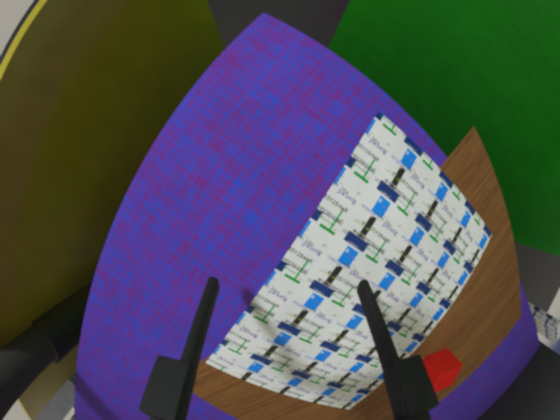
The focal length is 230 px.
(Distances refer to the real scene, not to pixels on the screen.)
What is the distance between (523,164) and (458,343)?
512mm

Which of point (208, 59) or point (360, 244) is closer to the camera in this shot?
point (360, 244)

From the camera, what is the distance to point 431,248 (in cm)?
18.5

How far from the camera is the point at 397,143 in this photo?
0.171m

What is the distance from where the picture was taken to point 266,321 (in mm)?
188

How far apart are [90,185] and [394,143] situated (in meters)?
0.353

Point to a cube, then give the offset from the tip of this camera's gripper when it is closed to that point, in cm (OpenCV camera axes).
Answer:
(442, 368), offset (19.2, 14.2, 2.6)

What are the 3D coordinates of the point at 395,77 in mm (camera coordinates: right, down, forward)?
(324, -374, 503)

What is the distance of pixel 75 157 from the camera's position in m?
0.172

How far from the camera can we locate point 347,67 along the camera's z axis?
0.161 metres

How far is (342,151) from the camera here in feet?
0.560

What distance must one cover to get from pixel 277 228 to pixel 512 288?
1.270 ft

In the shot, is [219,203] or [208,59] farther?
[208,59]

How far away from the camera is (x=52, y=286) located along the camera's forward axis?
210mm

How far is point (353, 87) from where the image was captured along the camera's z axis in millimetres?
163

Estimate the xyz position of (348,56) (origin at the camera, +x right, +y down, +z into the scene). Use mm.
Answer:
(208, -465, 553)

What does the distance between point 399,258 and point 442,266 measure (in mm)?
62

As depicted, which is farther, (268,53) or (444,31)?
(444,31)
